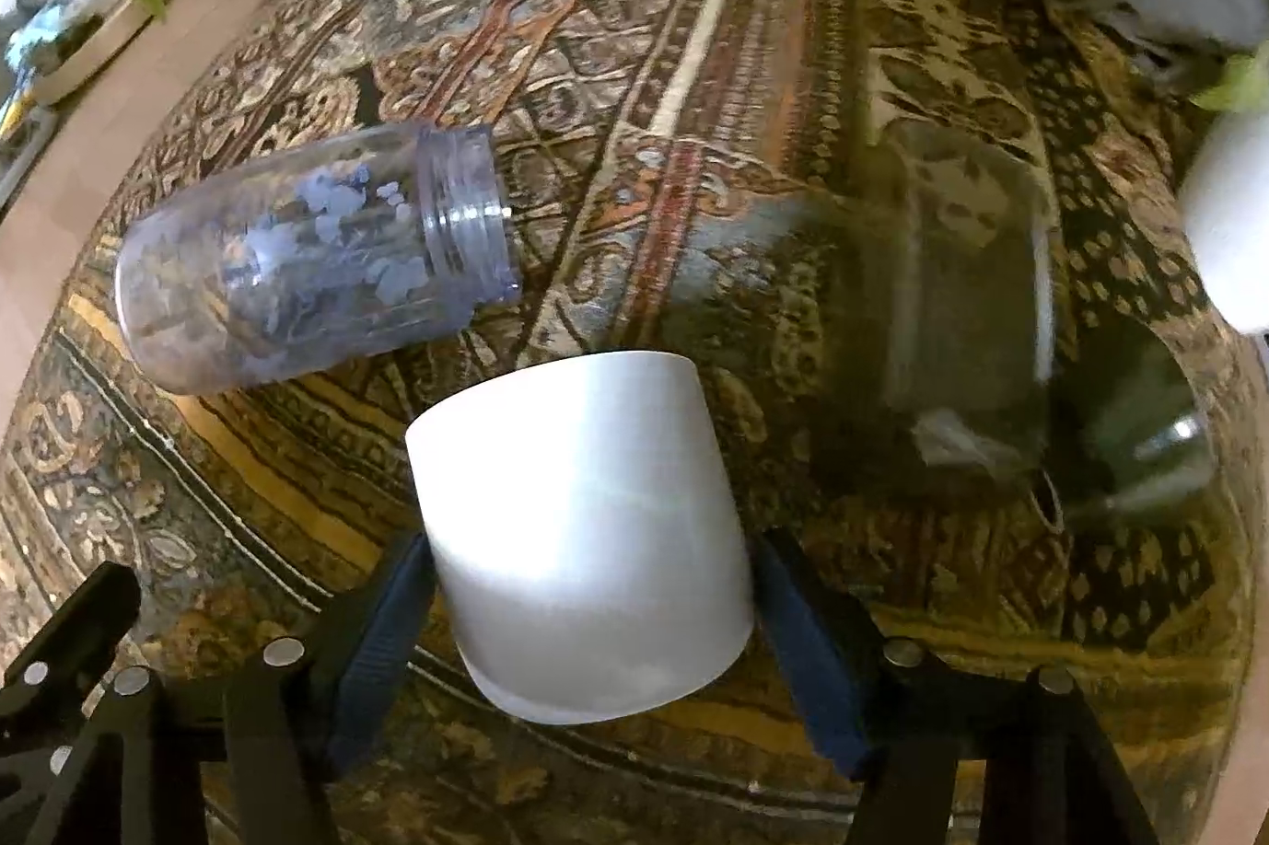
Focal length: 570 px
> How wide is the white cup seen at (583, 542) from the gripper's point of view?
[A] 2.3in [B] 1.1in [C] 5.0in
[A]
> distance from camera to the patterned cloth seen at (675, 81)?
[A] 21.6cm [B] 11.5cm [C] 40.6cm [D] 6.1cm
[A]
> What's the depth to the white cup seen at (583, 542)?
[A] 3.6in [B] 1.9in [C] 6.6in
[A]
